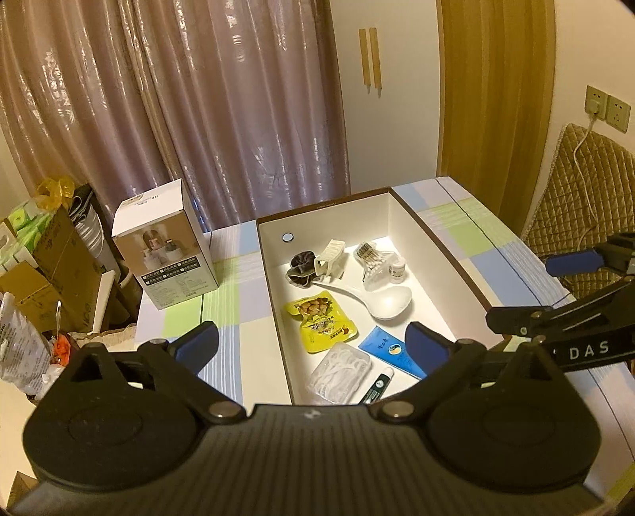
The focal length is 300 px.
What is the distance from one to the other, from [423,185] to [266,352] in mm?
560

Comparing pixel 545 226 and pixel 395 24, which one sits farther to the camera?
pixel 545 226

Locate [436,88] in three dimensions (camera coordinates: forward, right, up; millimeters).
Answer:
(598, 306, 400)

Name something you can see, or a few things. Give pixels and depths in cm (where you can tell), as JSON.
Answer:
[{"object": "blue tube", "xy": [393, 351], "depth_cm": 38.2}, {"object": "small bottle", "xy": [397, 270], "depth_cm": 46.8}, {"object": "dark lip-balm stick", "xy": [377, 383], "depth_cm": 35.2}, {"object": "quilted chair", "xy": [579, 206]}, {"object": "yellow snack pouch", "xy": [323, 325], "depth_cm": 43.2}, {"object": "brown-rimmed white box", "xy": [274, 274]}]

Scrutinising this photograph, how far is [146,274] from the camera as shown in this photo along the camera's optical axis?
449 mm

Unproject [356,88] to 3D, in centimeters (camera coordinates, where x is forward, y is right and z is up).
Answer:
(106.9, 18.5, 67.0)

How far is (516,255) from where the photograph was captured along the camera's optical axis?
1.607ft

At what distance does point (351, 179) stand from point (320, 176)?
180 millimetres

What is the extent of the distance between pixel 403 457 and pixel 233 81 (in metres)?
1.47

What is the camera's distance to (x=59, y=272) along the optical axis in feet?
2.60

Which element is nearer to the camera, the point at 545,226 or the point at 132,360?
the point at 132,360

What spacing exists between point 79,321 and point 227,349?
860 millimetres

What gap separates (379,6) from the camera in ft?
2.15

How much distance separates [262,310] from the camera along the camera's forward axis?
0.49 metres

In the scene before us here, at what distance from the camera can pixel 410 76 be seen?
2.254 ft

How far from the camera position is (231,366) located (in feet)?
1.35

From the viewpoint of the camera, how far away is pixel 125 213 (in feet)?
1.40

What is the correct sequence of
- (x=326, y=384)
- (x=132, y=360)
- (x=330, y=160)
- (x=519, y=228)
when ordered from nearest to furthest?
(x=132, y=360), (x=326, y=384), (x=519, y=228), (x=330, y=160)
